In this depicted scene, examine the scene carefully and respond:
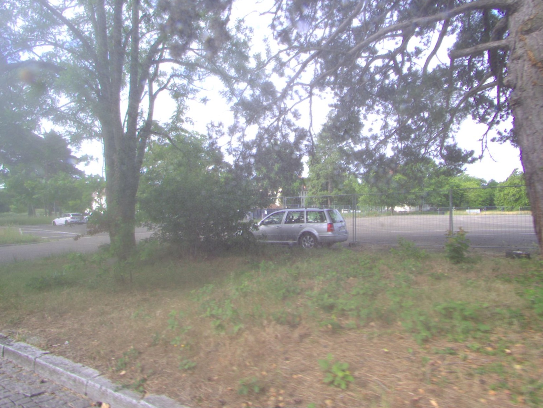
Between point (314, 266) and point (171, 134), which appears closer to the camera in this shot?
point (314, 266)

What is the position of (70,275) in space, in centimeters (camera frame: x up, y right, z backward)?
(-133, -391, -654)

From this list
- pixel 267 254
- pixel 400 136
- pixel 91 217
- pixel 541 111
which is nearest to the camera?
pixel 541 111

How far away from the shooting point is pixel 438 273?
5.76m

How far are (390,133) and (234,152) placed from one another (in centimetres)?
617

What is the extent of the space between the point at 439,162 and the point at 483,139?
2.49 meters

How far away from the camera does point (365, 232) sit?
20.2 m

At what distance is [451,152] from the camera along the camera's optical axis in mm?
10967

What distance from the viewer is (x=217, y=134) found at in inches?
323

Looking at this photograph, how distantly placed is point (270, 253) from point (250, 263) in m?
1.09

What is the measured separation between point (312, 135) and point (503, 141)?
6735 mm

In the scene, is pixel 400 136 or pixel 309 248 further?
pixel 400 136

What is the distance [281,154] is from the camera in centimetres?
942

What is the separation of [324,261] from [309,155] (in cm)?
348

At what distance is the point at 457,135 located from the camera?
36.2 ft

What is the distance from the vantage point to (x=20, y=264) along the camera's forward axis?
8054 millimetres

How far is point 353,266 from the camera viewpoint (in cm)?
636

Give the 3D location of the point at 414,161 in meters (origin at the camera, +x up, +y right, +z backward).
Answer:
(1.45, 5.14, -11.84)

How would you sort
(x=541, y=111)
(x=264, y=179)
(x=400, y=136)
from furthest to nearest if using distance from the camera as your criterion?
(x=400, y=136), (x=264, y=179), (x=541, y=111)

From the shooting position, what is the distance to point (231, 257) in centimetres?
903

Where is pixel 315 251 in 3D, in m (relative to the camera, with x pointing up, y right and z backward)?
(-1.36, 1.29, -9.82)

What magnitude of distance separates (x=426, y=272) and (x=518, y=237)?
42.7 ft

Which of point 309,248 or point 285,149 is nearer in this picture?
point 285,149
